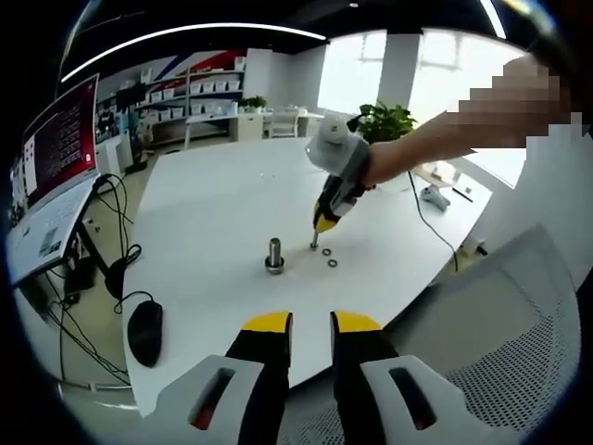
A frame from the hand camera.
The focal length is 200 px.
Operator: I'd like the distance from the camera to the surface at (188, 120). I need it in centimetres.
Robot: 236 cm
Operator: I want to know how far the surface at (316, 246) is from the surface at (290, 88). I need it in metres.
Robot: 6.09 m
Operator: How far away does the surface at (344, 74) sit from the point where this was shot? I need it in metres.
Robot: 3.32 m
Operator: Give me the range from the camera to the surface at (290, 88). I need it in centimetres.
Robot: 485 cm
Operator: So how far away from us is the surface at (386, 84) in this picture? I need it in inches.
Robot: 98 in
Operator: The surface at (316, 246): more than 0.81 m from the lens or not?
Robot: no
